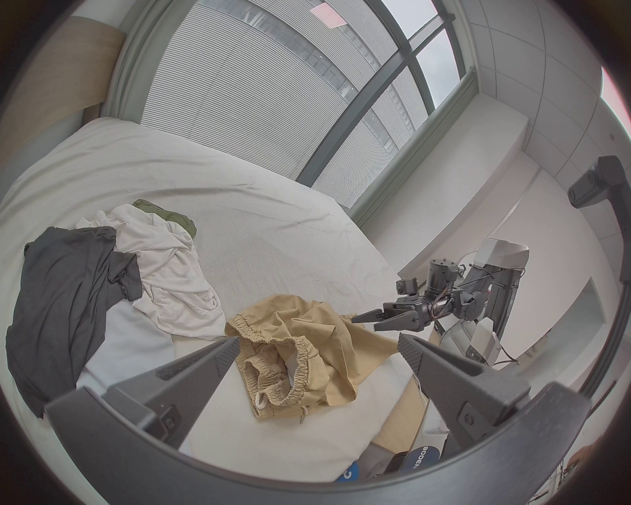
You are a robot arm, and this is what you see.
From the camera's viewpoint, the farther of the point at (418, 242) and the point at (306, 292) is the point at (418, 242).
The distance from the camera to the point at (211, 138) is 890 mm.
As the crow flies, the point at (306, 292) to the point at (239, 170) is 768 mm.
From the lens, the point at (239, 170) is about 828 mm away.
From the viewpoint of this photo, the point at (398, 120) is 1354 mm away.
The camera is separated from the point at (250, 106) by 871 mm.
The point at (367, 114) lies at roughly 1205 mm from the camera.
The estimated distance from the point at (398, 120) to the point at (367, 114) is 438 mm.
